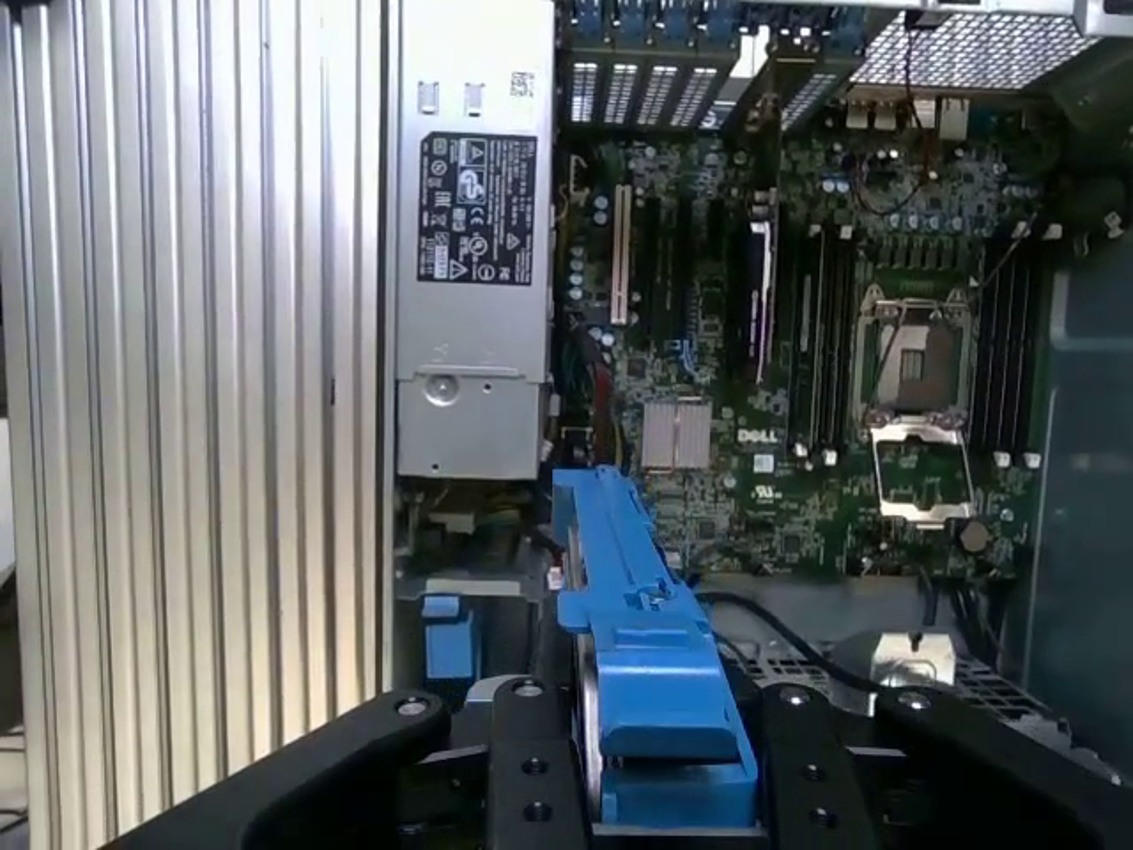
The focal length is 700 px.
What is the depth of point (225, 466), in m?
0.490
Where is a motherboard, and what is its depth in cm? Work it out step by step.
Location: (804, 317)
Endpoints: (808, 133), (808, 572)
Size in pixels = 572 - 133 = 439 px
True size ≈ 28.9 cm
Depth = focal length * true size / size in pixels = 700 * 28.9 / 439 = 46.1 cm
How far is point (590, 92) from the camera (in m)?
0.389
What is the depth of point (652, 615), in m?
0.129
